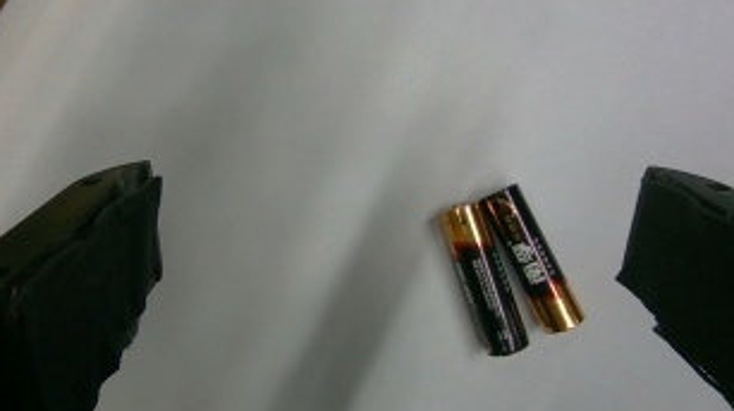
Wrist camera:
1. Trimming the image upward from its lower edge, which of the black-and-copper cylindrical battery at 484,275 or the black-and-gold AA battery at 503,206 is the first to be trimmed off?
the black-and-copper cylindrical battery
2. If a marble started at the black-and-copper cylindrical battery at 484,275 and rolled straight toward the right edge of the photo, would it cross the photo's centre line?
no
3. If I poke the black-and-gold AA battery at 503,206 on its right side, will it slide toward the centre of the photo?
yes
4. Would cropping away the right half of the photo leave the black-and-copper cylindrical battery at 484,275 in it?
no
